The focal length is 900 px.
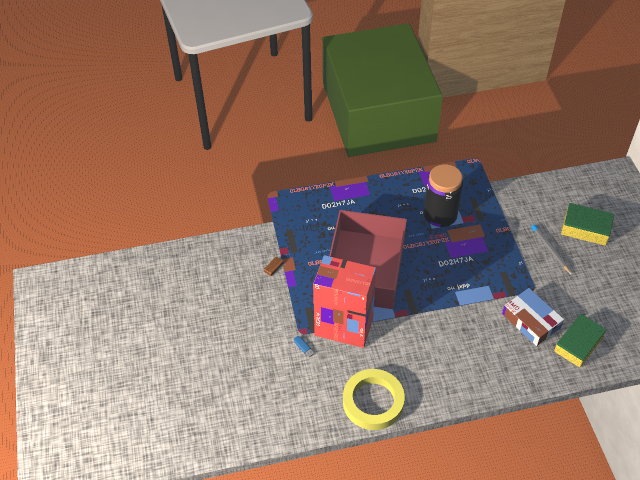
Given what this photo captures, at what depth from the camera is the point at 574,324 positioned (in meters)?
1.70

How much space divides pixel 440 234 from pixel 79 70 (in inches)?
80.66

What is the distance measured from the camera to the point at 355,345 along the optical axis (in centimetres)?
170.8

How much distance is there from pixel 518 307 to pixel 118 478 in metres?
0.80

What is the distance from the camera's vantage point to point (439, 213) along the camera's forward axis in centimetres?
184.4

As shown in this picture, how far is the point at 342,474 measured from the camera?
2428 millimetres

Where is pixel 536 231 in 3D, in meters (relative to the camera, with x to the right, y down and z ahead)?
(0.447, -0.018, 1.866)

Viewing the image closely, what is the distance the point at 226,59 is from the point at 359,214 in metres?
1.81

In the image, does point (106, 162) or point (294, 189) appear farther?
point (106, 162)

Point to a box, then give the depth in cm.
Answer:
(344, 301), 160.3 cm

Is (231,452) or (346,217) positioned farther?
(346,217)

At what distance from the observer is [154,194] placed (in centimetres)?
304.7

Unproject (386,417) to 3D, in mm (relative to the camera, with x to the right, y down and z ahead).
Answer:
(117, 313, 1594)

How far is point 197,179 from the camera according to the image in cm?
308.6

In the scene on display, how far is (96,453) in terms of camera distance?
1585 millimetres

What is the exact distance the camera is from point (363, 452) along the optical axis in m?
2.47

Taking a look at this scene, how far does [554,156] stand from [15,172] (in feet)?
6.12

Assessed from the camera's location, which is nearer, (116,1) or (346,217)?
(346,217)
